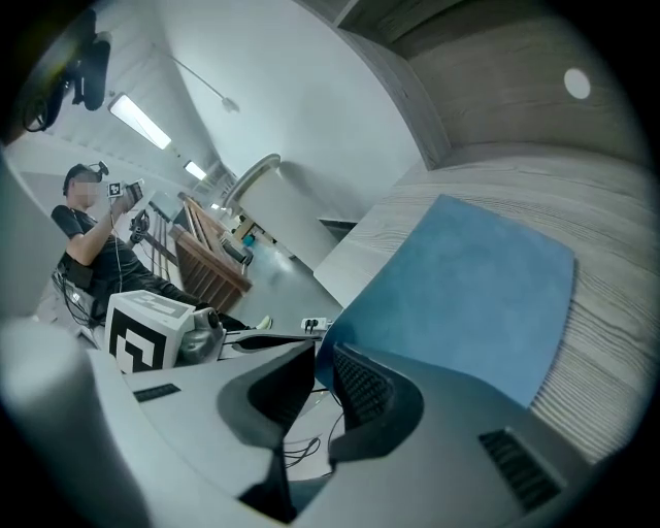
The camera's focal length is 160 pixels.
I'd like the distance from the camera to the point at [287, 149]. Answer in metres. -> 0.800
From the viewpoint of this shot, is the point at [310, 183] under 2 m away? (yes/no) -> yes
How far back from the lens is the point at [261, 169] (metres)? -> 0.643
